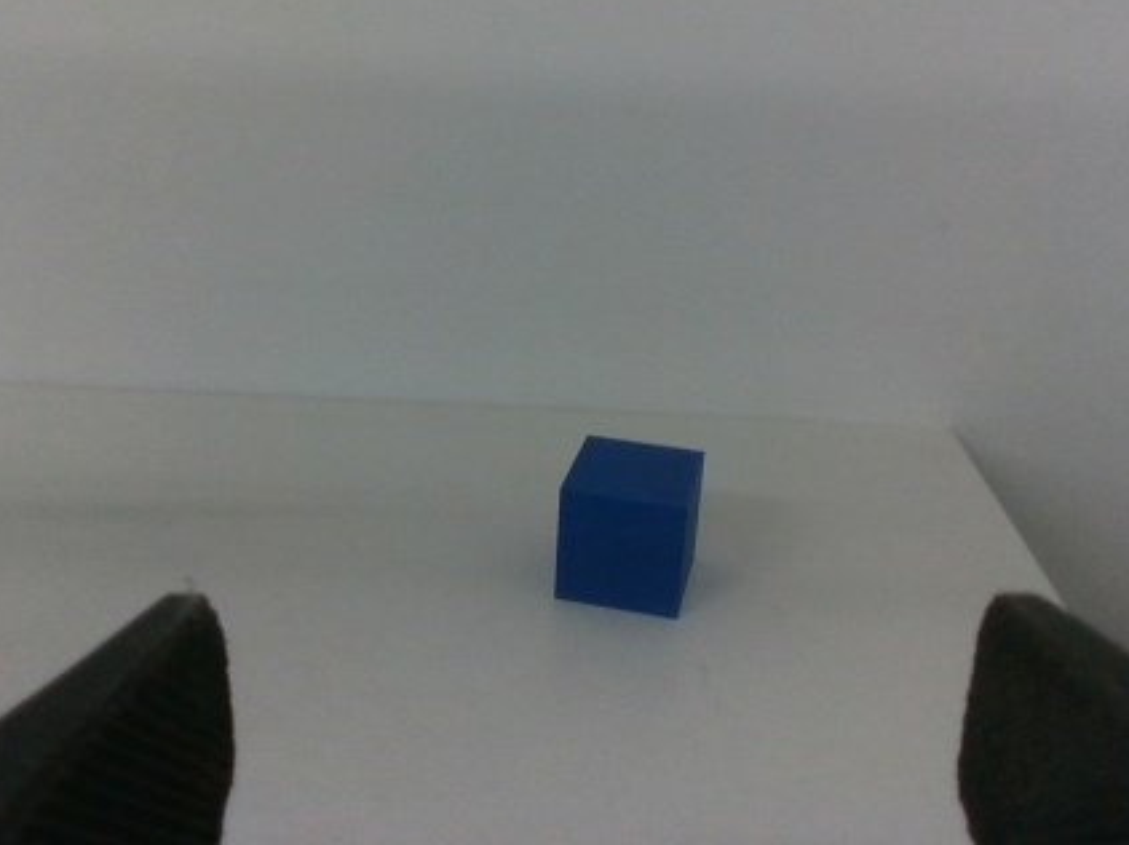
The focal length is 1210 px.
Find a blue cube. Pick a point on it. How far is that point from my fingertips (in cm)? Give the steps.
Where the fingertips would meet: at (592, 695), depth ≈ 11.9 cm
Blue cube: at (632, 525), depth ≈ 46.1 cm
Forward = object depth - fingertip depth = 46.1 - 11.9 = 34.2 cm
Right of the fingertips ≈ 3.7 cm
Down from the fingertips ≈ 2.7 cm
Total distance = sqrt(forward^2 + right^2 + down^2) = sqrt(34.2^2 + 3.7^2 + 2.7^2) = 34.5 cm
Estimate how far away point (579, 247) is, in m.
0.627
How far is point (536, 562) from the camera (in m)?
0.513
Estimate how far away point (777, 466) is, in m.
0.604
